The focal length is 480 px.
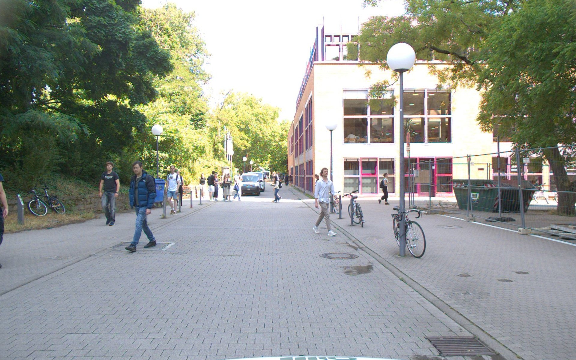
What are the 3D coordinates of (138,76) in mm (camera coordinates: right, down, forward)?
(-6921, -4293, 21746)

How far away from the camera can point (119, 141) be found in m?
21.7

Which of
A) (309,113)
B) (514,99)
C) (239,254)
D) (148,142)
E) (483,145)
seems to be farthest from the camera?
(309,113)

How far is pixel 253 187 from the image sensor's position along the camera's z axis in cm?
3998

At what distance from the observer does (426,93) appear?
3460 cm

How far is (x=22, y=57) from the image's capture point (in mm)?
14010

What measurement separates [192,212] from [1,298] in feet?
49.8

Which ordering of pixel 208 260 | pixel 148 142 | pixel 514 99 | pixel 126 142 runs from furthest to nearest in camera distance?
pixel 148 142
pixel 126 142
pixel 514 99
pixel 208 260

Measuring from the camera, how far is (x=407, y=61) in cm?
929

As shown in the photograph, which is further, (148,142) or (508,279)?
(148,142)

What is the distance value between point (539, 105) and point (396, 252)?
6.24 metres

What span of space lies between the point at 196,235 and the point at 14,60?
23.3 feet

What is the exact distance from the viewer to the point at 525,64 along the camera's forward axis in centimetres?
1368

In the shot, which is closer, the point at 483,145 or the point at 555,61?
the point at 555,61

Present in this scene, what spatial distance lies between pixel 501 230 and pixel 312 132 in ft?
91.4

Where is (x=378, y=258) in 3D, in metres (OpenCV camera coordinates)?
(1.68, 1.53, 9.52)

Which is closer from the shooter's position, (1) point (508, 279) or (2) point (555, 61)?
(1) point (508, 279)

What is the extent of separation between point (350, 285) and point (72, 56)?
43.8 ft

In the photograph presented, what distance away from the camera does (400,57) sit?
365 inches

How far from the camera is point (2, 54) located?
13883 mm

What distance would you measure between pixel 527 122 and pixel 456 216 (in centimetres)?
594

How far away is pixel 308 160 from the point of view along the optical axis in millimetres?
40323

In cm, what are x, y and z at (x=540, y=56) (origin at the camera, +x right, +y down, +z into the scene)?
(553, -257, 1081)
